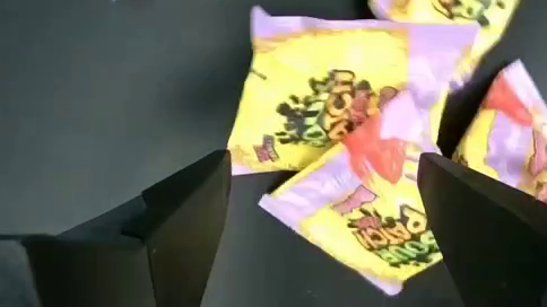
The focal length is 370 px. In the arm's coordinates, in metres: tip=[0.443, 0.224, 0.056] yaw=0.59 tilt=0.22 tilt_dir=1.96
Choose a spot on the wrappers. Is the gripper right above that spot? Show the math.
Wrappers: pixel (340, 115)
Spot straight below the gripper: (317, 148)
Offset right in the image ≈ 0.008 m
Offset up in the image ≈ 0.013 m
Image right, in the arm's axes = (cos(yaw), sin(yaw)) = (cos(0.59), sin(0.59)) = (0.831, 0.556)
Image up, in the arm's axes = (-sin(yaw), cos(yaw)) = (-0.556, 0.831)
Move = offset right * image right + offset up * image up = 0.008 * (0.831, 0.556) + 0.013 * (-0.556, 0.831) = (-0.001, 0.015) m
Goal = tip + move = (0.443, 0.224) + (-0.001, 0.015) = (0.442, 0.239) m
Distance to move = sqrt((-0.001)^2 + 0.015^2) = 0.015 m
Lined up (within 0.02 m)? 0.015 < 0.02, so yes
